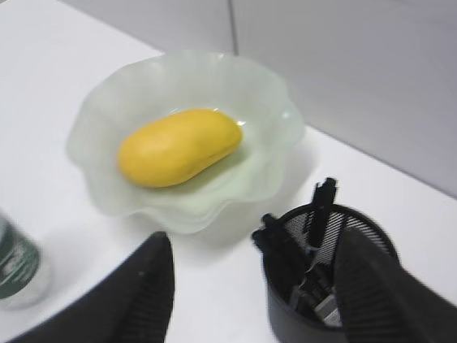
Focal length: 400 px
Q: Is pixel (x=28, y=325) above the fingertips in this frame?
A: No.
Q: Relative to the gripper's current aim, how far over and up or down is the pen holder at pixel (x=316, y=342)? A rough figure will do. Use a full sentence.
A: The lateral and vertical move bringing the gripper in line with the pen holder is 4 centimetres to the right and 12 centimetres down.
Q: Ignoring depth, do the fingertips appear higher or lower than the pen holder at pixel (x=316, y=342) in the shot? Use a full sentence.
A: The fingertips are higher in the shot.
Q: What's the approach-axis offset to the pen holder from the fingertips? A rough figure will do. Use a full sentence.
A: Only counting the approach direction, the pen holder is forward of the fingertip plane by 8 centimetres.
